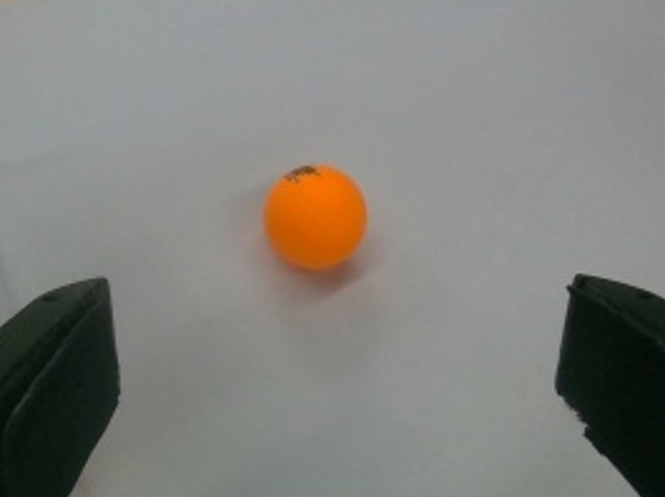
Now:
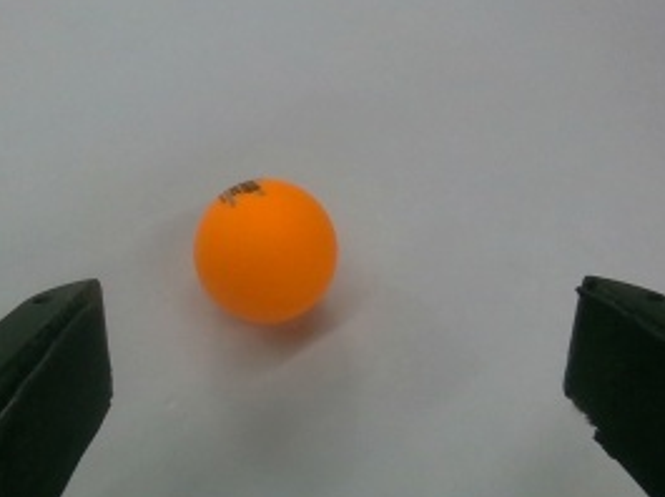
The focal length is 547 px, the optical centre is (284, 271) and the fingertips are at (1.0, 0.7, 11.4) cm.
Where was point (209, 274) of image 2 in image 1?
[273, 232]
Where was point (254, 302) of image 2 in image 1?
[304, 254]
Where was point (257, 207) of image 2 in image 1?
[312, 185]
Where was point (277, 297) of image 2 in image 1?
[321, 251]
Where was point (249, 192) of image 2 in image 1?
[308, 173]
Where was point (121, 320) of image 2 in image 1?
[205, 265]
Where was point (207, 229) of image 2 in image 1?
[274, 199]
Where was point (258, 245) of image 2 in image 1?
[314, 211]
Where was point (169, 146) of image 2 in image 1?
[235, 138]
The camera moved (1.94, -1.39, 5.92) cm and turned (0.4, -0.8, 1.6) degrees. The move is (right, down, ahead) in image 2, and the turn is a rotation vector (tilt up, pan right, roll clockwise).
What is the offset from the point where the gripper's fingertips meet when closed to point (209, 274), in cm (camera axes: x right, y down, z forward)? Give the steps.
Match in image 1: (273, 232)
Lens distortion: small
With the camera's turn undone = (273, 232) rotated by (-0.4, 0.8, -1.6) degrees = (280, 236)
Parallax in x = 280 - 209 = 71 px
Pixels from centre = 280 - 284 = -4 px
Depth = (focal length × move right - pixels from centre × move ahead) / parallax = (547 × 1.94 - (-4) × 5.92) / 71 = (1061.18 - (-23.68)) / 71 = 1084.86 / 71 = 15.3 cm
Right of the camera = (x - centre x) × depth / focal length = (209 - 284) × 15.3 / 547 = -2.1 cm
Down from the camera = (y - centre y) × depth / focal length = (274 - 271) × 15.3 / 547 = 0.1 cm
From the fingertips = (right, down, depth) - fingertips = (-2.1, 0.1, 15.3) - (1.0, 0.7, 11.4) = (-3.1, -0.6, 3.9) cm
Is that point where the fingertips would close? no
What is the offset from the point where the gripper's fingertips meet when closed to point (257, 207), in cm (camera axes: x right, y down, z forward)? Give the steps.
Match in image 1: (312, 185)
Lens distortion: small
With the camera's turn undone = (312, 185) rotated by (-0.4, 0.8, -1.6) degrees = (317, 188)
Parallax in x = 317 - 257 = 60 px
Pixels from centre = 317 - 284 = 33 px
Depth = (focal length × move right - pixels from centre × move ahead) / parallax = (547 × 1.94 - 33 × 5.92) / 60 = (1061.18 - 195.36) / 60 = 865.82 / 60 = 14.4 cm
Right of the camera = (x - centre x) × depth / focal length = (257 - 284) × 14.4 / 547 = -0.7 cm
Down from the camera = (y - centre y) × depth / focal length = (207 - 271) × 14.4 / 547 = -1.7 cm
From the fingertips = (right, down, depth) - fingertips = (-0.7, -1.7, 14.4) - (1.0, 0.7, 11.4) = (-1.7, -2.4, 3.0) cm
Is that point where the fingertips would close? no
